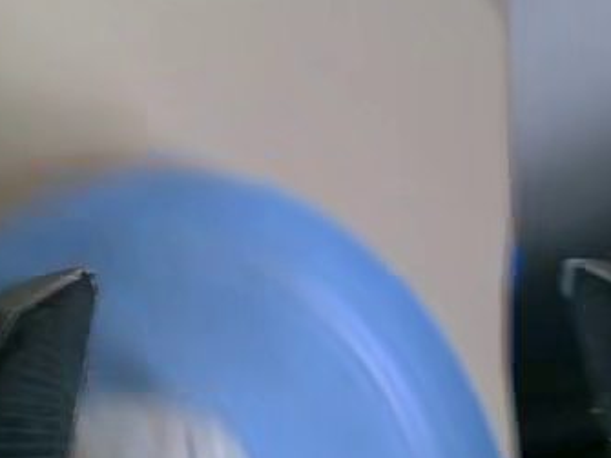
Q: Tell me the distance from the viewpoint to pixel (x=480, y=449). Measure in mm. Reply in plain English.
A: In this image, the depth of pixel (x=480, y=449) is roughly 252 millimeters.
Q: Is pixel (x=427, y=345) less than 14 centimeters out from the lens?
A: no
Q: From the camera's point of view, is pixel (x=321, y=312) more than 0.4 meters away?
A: no
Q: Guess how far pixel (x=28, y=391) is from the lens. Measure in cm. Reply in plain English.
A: The range from the camera to pixel (x=28, y=391) is 7.6 centimeters.
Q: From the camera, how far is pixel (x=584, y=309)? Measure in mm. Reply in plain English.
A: Pixel (x=584, y=309) appears at a camera distance of 104 millimeters.
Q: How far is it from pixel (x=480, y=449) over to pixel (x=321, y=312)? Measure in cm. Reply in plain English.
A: Measured in 3D, the distance from pixel (x=480, y=449) to pixel (x=321, y=312) is 7.9 centimeters.
